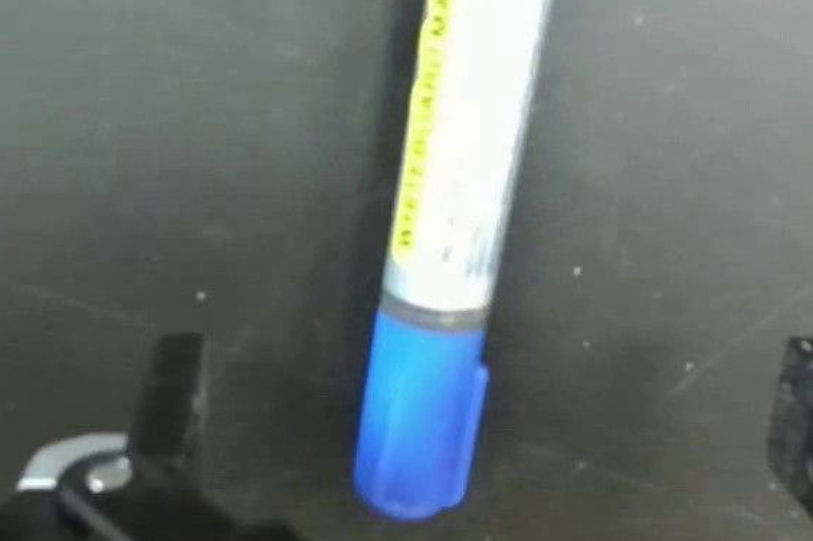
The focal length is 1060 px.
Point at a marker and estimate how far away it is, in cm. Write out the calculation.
Location: (482, 51)
Edges: (408, 111), (525, 132)
Size in pixels = √((525 − 408)² + (132 − 111)²) = 119 px
Real size ≈ 1.8 cm
Distance from the camera = focal length × real size / size in pixels = 1060 × 1.8 / 119 = 16.0 cm
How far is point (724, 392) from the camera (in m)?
0.194
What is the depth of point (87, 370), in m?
0.183
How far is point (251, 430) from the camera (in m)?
0.189
